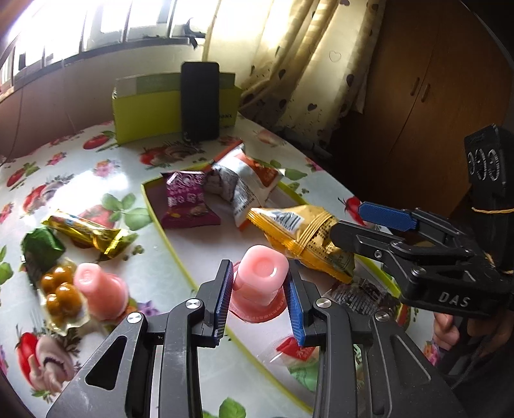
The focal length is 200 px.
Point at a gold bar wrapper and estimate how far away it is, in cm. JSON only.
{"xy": [298, 231], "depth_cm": 15.1}
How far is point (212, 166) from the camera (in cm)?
23.4
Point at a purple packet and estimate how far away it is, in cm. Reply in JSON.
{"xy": [188, 211], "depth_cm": 19.0}
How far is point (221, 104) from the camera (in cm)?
36.8
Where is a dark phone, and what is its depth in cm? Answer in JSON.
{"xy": [199, 77], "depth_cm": 28.8}
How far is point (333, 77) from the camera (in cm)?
62.4
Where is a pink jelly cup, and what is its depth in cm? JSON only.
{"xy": [257, 299], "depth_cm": 10.0}
